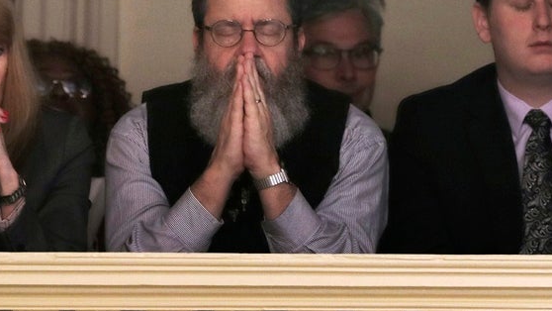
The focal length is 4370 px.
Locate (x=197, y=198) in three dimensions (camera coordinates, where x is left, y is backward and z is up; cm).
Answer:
(18, -1027, -10)

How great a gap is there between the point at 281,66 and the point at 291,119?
0.14m

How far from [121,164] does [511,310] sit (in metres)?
2.12

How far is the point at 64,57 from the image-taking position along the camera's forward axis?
1269cm

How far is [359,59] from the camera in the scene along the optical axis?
1257 cm

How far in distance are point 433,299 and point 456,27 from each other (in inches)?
225

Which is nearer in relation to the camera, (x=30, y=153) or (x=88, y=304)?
(x=88, y=304)

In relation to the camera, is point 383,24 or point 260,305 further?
point 383,24

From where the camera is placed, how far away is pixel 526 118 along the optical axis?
11033 millimetres

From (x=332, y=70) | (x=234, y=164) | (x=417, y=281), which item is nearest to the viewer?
(x=417, y=281)

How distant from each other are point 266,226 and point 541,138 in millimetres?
965

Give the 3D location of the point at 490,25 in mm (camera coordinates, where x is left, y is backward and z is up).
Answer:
(-552, -11277, 335)

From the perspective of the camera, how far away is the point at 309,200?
1073 cm

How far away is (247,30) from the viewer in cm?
1089

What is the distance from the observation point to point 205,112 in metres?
10.9

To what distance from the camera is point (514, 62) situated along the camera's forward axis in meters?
11.1

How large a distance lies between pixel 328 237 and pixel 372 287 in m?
1.46

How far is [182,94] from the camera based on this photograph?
36.8 feet

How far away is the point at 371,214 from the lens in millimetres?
10675

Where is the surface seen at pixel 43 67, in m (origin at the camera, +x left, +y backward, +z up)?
(0.67, -12.53, 0.25)

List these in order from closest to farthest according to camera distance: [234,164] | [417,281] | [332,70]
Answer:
[417,281], [234,164], [332,70]

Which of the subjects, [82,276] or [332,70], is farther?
[332,70]

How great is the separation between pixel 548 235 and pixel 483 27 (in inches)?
37.4
